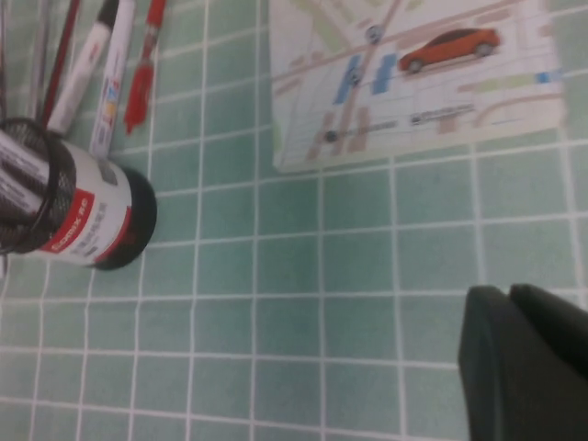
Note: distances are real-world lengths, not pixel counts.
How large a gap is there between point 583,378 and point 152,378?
353 mm

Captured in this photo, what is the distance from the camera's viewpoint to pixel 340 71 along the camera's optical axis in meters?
0.359

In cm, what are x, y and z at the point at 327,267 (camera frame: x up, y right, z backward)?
(-2.6, 2.6, -34.8)

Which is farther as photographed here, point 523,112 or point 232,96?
point 232,96

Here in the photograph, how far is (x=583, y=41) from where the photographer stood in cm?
31.1

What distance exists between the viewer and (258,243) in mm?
374

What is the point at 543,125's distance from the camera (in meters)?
0.305

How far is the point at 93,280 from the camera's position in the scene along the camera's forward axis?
0.433 m

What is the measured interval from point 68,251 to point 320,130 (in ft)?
0.601

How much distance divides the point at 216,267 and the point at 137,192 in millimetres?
82

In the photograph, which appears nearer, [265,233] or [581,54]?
[581,54]

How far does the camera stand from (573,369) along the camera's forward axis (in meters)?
0.077

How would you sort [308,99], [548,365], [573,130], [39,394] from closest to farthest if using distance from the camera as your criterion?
[548,365] → [573,130] → [308,99] → [39,394]

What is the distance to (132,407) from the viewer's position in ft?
1.287

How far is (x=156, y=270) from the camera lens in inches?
16.06

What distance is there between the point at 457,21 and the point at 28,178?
0.280 m

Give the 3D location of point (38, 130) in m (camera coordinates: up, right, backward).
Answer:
(0.062, -0.158, -0.356)

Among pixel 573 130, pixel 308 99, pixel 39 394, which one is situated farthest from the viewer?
pixel 39 394

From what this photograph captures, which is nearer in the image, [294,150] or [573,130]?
[573,130]

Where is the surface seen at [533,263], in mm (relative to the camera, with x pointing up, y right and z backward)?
(-19, 131, -297)

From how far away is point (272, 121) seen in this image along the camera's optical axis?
1.281 feet

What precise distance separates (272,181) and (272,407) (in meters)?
0.148

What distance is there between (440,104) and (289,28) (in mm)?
125
